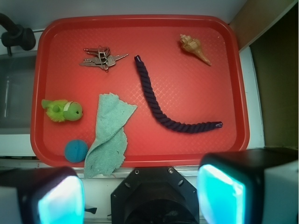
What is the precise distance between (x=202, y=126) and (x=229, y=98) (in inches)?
3.21

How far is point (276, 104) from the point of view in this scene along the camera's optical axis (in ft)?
0.846

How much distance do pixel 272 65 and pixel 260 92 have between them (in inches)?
2.34

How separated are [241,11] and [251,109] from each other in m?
0.193

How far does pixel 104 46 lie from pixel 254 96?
31.8 centimetres

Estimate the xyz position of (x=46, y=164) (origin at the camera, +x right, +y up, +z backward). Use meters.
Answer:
(-0.176, -0.093, -0.274)

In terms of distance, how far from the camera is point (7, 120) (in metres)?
0.300

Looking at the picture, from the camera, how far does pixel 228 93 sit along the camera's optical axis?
295 mm

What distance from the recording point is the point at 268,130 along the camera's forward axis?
0.283m

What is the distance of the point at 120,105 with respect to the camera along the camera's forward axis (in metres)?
0.287

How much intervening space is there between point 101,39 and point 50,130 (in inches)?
8.11

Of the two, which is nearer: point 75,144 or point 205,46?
point 75,144

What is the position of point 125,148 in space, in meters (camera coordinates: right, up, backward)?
(-0.029, -0.062, -0.278)

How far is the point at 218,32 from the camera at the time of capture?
0.308 m

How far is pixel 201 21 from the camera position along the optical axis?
11.91 inches

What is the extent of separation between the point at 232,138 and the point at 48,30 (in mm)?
425

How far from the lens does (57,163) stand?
0.893ft

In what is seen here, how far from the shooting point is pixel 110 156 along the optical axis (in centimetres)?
27.0

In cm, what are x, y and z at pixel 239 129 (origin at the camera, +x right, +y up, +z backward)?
(18.3, -2.9, -28.2)
